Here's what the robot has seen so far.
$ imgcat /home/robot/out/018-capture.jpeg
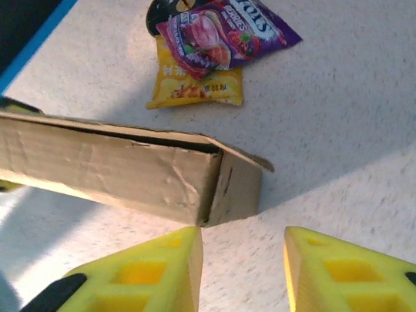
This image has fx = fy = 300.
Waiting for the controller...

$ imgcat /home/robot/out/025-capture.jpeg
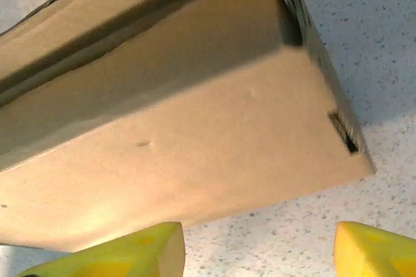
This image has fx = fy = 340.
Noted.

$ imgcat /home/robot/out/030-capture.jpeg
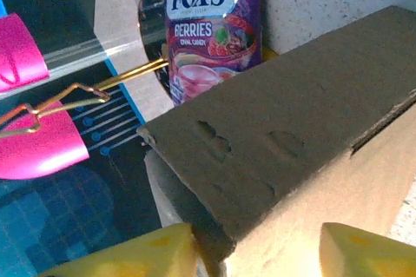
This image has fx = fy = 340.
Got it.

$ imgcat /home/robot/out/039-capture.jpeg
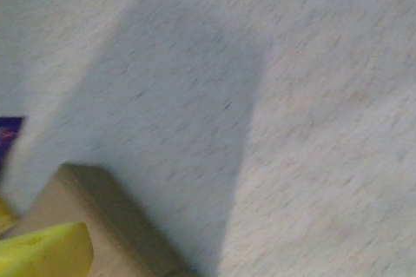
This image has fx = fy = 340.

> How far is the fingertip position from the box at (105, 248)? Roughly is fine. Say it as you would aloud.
Twenty-two centimetres
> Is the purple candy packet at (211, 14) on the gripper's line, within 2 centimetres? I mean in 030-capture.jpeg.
Nope
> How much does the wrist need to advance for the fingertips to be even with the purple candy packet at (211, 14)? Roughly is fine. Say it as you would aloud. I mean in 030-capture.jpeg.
Twenty-one centimetres
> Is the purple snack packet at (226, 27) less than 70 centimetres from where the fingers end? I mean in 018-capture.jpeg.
Yep
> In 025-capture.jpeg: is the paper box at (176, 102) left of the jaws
Yep
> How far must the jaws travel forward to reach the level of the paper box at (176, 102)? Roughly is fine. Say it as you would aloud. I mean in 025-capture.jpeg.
Six centimetres
